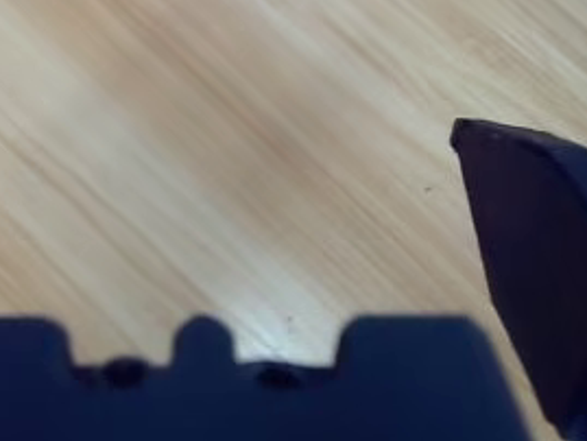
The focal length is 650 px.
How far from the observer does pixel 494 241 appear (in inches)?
4.53

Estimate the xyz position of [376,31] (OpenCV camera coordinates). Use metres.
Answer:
(0.041, -0.093, 0.321)

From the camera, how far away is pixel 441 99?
0.323 metres

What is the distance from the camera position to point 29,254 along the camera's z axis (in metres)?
0.289

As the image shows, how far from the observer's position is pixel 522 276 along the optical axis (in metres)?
0.107

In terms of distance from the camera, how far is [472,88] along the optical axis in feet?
1.069

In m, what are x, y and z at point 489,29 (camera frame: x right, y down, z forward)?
(0.096, -0.095, 0.329)

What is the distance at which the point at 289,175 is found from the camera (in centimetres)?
31.0

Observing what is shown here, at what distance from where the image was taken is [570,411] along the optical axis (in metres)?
0.094

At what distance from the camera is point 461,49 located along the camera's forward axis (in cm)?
32.7

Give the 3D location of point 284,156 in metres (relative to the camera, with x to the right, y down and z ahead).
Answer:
(-0.004, -0.031, 0.310)

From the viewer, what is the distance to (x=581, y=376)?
9.1cm
